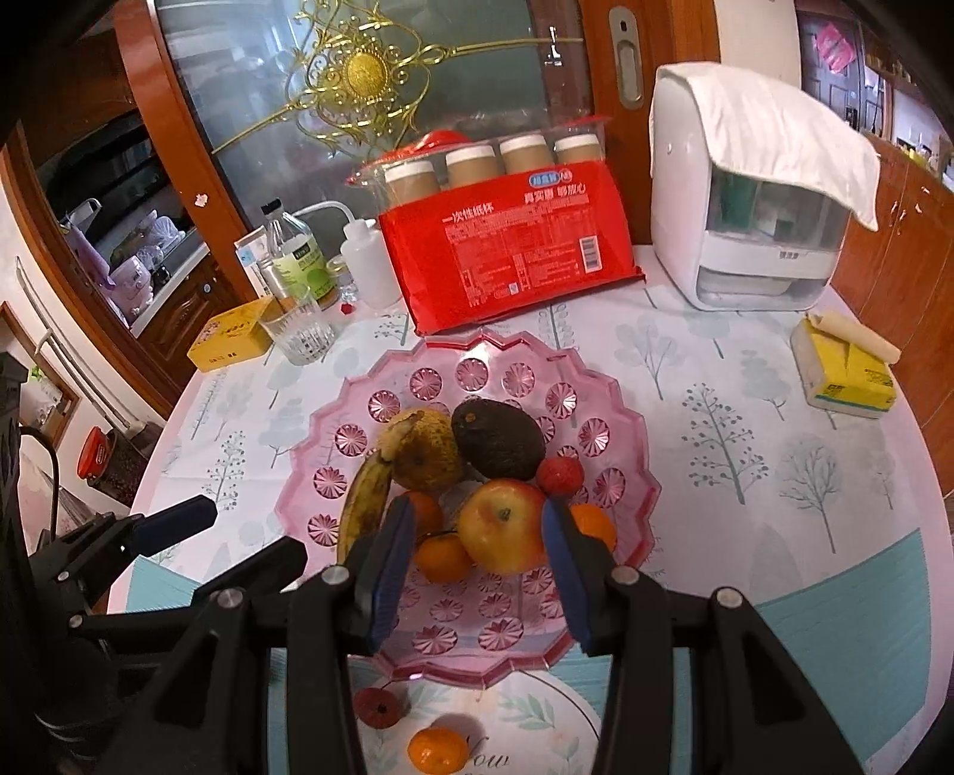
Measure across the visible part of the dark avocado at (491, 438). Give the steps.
True size ≈ 6.5 cm
Opposite edges: (454, 436), (544, 441)
Apparent size = sqrt((544 - 454)^2 + (441 - 436)^2) = 90 px
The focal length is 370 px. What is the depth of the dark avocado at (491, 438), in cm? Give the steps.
Depth = focal length * true size / apparent size = 370 * 6.5 / 90 = 26.7 cm
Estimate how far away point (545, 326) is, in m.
0.41
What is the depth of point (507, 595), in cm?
22.6
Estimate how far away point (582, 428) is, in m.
0.27
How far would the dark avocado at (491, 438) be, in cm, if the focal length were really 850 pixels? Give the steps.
Depth = focal length * true size / apparent size = 850 * 6.5 / 90 = 61.4 cm
